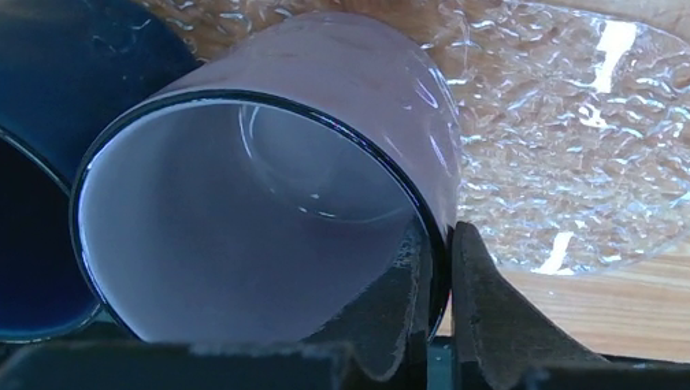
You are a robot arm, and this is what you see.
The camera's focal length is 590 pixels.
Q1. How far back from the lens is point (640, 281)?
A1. 25.4 cm

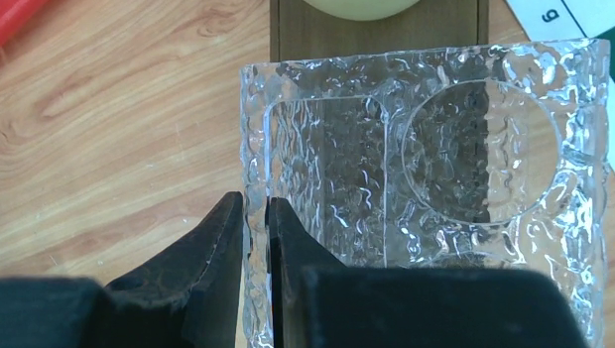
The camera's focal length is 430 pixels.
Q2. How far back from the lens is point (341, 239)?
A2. 14.4 cm

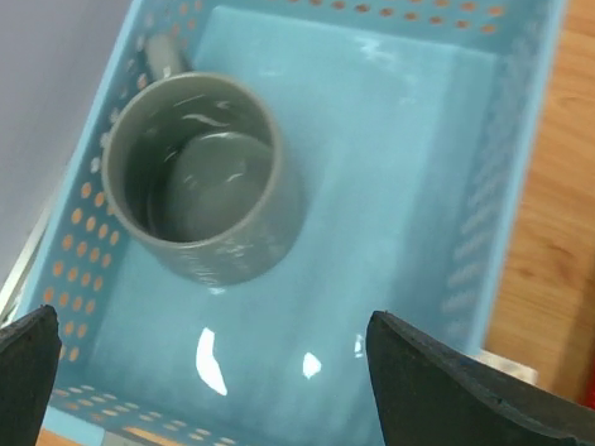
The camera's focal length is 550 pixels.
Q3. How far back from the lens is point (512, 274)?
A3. 32.8 cm

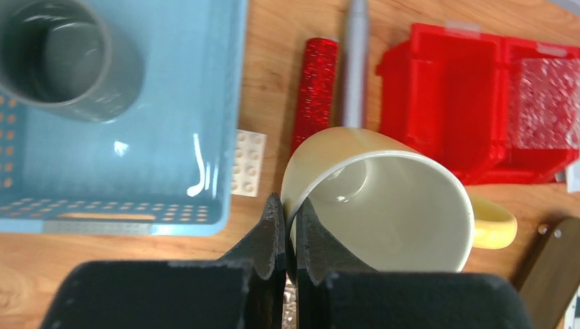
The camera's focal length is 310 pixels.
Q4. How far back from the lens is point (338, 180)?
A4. 19.9 cm

